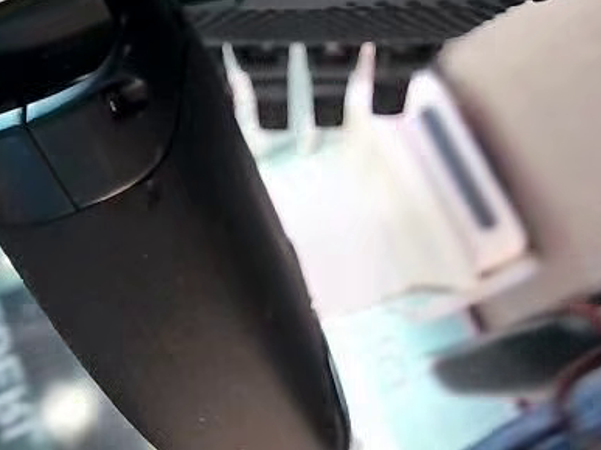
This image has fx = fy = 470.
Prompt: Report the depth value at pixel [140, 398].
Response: I'd estimate 6.9 centimeters.

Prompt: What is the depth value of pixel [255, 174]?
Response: Close to 6.5 centimeters.

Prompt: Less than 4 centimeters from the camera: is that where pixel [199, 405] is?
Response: nope

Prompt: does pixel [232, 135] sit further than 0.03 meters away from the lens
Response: yep

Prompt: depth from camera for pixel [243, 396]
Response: Roughly 6.8 centimeters from the viewpoint.

